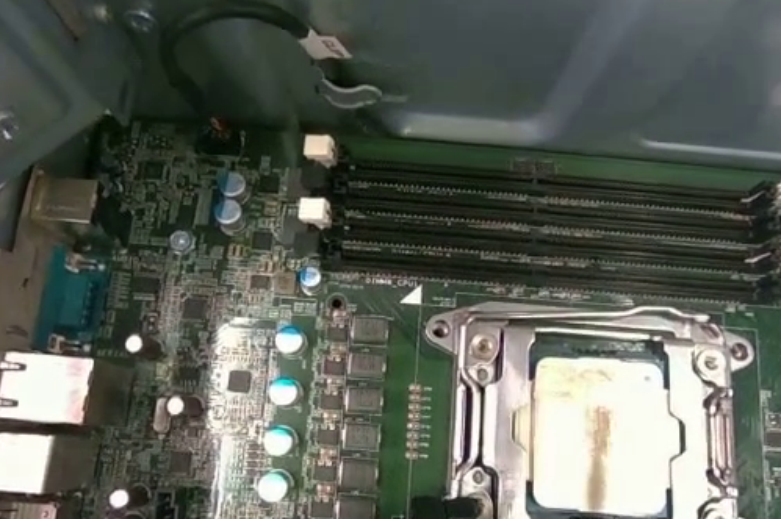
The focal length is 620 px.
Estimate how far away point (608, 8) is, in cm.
14.2
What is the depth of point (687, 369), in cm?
18.5
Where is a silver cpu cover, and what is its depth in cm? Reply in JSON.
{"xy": [592, 416], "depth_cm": 17.9}
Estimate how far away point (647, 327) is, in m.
0.191
